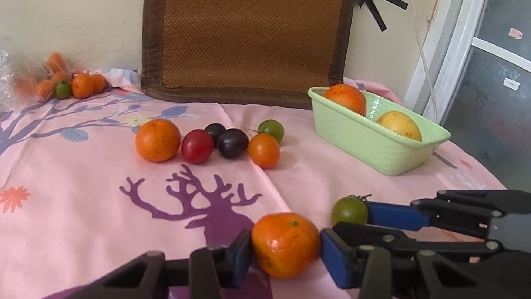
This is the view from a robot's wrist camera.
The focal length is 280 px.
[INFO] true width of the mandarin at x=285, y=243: 1.4 inches
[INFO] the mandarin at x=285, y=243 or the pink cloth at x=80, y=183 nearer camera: the mandarin
